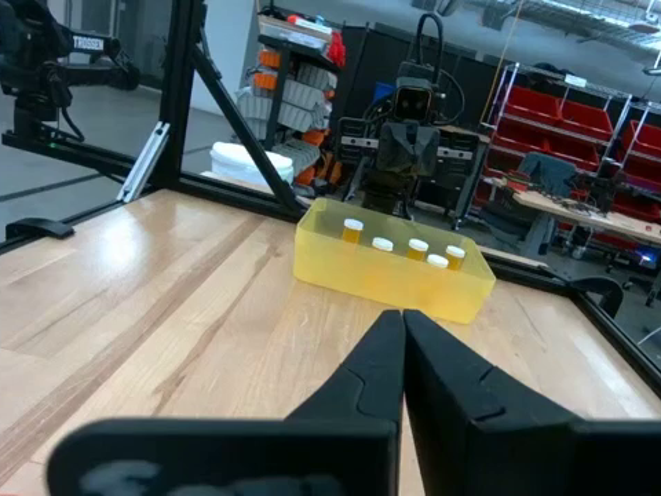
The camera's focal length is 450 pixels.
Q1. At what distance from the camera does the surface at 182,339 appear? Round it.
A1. 0.4 m.

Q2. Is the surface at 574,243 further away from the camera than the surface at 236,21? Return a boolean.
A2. False

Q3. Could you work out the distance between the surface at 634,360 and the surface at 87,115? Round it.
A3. 4.1 m.

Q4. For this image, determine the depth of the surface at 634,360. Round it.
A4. 0.5 m.

